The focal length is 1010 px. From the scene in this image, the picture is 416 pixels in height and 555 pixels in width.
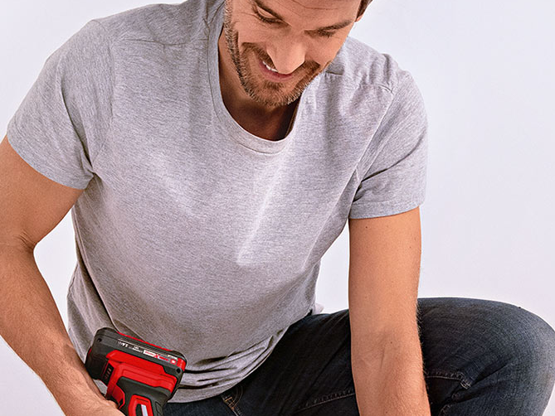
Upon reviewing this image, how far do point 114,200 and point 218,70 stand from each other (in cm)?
24

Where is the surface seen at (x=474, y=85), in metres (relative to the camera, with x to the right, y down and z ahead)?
(0.38, -0.23, 1.97)

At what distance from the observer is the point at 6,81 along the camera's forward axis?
6.45 ft

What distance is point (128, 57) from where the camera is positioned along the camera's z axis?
1.40 m

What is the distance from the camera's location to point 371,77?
1465 millimetres

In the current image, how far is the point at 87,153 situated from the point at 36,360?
30 cm

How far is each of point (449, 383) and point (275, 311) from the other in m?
0.30

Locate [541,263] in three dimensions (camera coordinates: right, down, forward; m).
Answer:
(0.52, 0.11, 1.98)

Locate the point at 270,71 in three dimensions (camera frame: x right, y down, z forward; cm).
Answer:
(-1, -17, 131)

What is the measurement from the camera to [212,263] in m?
1.45

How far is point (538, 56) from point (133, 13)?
88 centimetres

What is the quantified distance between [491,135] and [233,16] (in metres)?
0.80

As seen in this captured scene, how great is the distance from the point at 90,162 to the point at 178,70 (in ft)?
0.59

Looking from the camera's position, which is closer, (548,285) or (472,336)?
(472,336)

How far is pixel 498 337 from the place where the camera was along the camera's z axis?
4.60 ft

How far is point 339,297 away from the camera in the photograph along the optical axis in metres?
2.00

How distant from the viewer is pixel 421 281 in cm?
200

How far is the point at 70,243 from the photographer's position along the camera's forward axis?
1981mm

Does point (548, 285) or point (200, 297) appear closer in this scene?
point (200, 297)

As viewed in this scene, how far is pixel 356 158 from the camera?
1.43 meters
